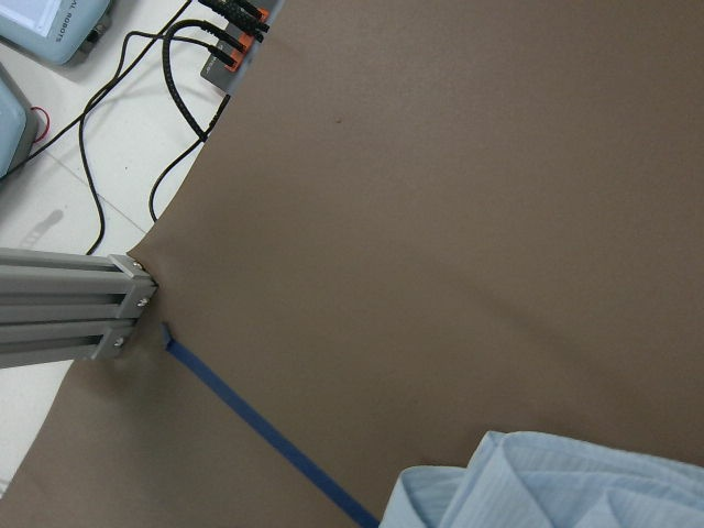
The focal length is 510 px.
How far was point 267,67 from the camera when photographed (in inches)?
13.38

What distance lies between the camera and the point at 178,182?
1.590 feet

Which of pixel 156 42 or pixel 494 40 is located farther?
pixel 156 42

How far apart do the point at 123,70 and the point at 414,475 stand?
1.546 feet

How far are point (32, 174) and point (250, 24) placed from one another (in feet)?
1.020

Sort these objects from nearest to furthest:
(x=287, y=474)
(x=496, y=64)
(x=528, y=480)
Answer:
(x=528, y=480) → (x=496, y=64) → (x=287, y=474)

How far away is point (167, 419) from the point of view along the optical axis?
0.346 metres

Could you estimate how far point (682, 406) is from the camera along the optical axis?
0.805 ft

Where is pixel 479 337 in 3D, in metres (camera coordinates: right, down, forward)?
(0.069, 0.041, 0.281)

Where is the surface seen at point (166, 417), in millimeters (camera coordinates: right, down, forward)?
(-127, 106, 347)

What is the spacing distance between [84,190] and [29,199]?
3.06 inches

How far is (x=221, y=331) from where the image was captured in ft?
1.106

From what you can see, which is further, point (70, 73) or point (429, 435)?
point (70, 73)

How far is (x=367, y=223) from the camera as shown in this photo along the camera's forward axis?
12.15 inches

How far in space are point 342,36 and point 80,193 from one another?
34.6cm

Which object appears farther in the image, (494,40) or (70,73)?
(70,73)

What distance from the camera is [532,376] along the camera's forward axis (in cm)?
27.1

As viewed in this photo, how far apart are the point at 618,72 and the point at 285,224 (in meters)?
0.207

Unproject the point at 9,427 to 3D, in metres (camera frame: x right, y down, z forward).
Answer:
(-0.353, 0.169, 0.520)

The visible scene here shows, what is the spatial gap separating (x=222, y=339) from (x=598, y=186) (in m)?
0.244

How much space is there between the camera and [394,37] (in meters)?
0.311

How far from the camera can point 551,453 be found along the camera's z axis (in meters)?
0.265

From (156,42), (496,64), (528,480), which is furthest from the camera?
(156,42)
